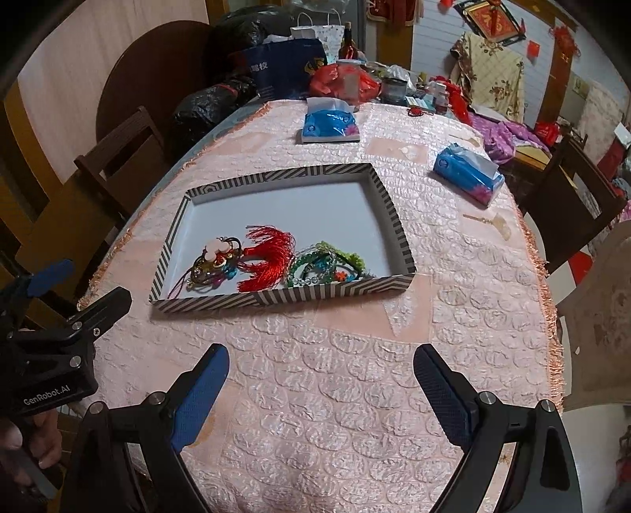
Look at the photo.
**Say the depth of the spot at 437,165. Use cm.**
40.0 cm from the camera.

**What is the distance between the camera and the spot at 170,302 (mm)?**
Somewhere near 260 mm.

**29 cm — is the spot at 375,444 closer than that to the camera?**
Yes.

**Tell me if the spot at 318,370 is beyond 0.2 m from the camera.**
Yes.

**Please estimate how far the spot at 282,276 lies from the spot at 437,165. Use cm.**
~37.1 cm

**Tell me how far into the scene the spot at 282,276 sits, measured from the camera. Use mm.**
It's 304 mm away.

